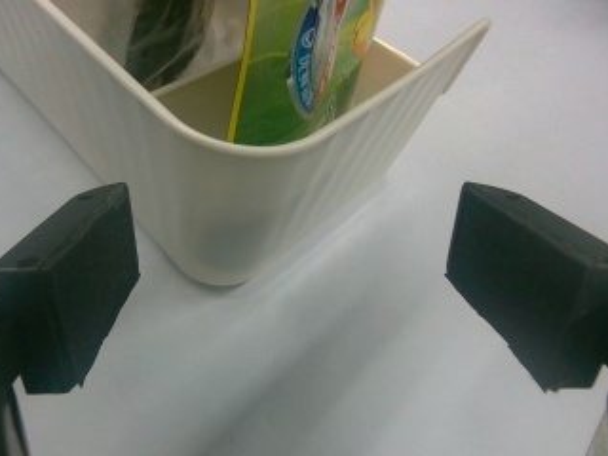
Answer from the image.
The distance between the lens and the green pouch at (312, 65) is 0.111 m.
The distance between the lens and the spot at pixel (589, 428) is 0.169 m.
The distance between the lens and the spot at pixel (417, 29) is 0.327 m.
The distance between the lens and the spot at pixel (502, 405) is 0.165 m.
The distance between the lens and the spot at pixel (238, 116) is 0.102 m.
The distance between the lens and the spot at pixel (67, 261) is 0.068 m.
